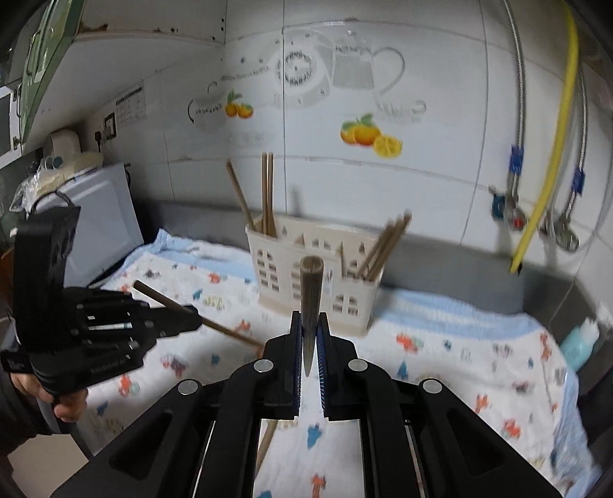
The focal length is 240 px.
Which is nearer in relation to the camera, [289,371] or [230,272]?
[289,371]

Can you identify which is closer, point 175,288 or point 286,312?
point 286,312

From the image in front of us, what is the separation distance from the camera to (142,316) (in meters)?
0.155

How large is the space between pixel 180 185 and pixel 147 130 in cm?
19.6

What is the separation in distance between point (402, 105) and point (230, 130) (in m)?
0.316

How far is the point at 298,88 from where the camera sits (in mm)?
340

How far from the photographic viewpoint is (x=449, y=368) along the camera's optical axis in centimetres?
27.8

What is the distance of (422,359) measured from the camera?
0.302m

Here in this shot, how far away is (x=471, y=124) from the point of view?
269mm

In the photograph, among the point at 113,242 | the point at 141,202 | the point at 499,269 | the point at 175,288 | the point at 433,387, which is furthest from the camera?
the point at 141,202

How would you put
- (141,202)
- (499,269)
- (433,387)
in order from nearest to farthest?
1. (433,387)
2. (499,269)
3. (141,202)

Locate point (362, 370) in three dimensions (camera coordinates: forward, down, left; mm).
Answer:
(72, 40, -19)

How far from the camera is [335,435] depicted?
0.712 ft

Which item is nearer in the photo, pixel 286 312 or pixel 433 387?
pixel 433 387

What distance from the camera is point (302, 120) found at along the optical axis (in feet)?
1.204

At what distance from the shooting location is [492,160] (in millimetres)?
280

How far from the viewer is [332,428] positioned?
8.85 inches

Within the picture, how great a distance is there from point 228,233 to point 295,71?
0.354 meters

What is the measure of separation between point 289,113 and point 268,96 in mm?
53

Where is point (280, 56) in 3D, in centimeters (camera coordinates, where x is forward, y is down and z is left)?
(31.6, -32.9, 4.4)

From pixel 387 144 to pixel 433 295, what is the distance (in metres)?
0.279

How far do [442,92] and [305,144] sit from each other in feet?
0.803

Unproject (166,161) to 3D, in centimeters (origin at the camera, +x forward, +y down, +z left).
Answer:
(51.4, -22.5, 35.3)
